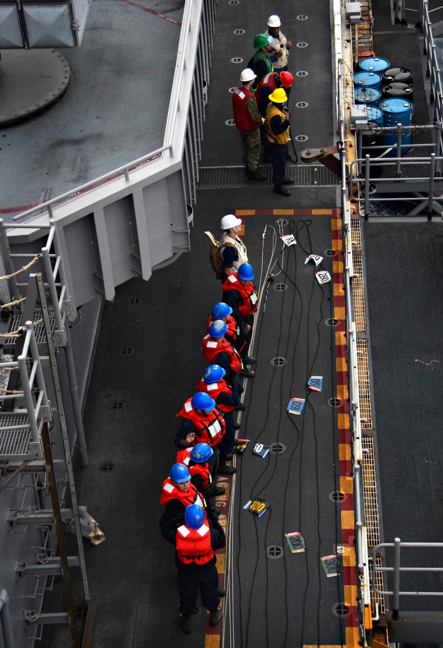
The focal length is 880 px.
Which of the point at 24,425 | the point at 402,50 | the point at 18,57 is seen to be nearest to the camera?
the point at 24,425

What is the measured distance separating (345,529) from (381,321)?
4.02 m

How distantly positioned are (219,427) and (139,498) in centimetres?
200

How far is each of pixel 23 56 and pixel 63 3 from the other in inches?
118

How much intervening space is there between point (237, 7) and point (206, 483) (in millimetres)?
15228

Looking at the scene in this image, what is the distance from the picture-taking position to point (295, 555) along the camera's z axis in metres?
12.2

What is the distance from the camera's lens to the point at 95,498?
43.8 feet

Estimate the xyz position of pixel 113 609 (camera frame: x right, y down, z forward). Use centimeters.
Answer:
(-146, 385, 1194)

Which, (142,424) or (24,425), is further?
(142,424)

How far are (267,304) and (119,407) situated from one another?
130 inches

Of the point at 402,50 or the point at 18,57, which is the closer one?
the point at 18,57

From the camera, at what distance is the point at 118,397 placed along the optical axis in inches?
585

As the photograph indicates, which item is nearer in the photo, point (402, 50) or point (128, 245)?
point (128, 245)

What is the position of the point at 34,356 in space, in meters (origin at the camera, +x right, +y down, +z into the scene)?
(-1.98, 0.35, 9.33)

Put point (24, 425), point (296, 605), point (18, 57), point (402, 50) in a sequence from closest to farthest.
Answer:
point (24, 425), point (296, 605), point (18, 57), point (402, 50)

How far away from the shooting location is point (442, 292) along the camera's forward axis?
15.2 metres

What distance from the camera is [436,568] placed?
1055 cm

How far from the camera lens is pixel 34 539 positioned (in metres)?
11.9

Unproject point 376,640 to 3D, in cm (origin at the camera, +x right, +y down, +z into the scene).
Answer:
(185, 378, 1055)

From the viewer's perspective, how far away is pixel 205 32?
16.4m

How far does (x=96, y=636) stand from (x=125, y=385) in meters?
4.58

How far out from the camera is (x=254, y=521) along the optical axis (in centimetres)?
1262

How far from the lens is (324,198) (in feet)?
58.2
